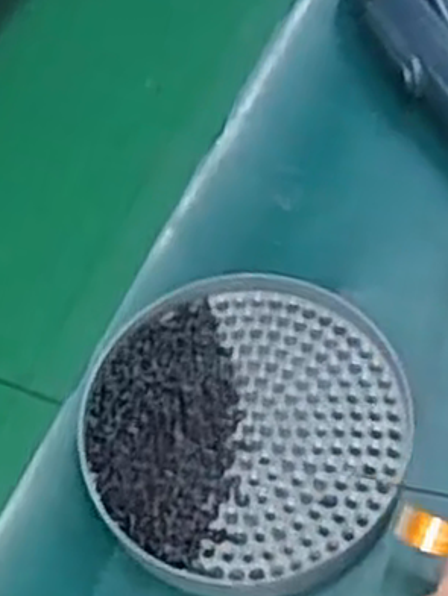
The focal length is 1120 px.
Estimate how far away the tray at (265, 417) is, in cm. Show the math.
Opposite edges: (77, 437), (414, 437)
Real span ≈ 12.0 cm
Span in the image = 414 - 77 = 337 px
Distance = focal length × real span / span in the image = 1120 × 12.0 / 337 = 39.9 cm
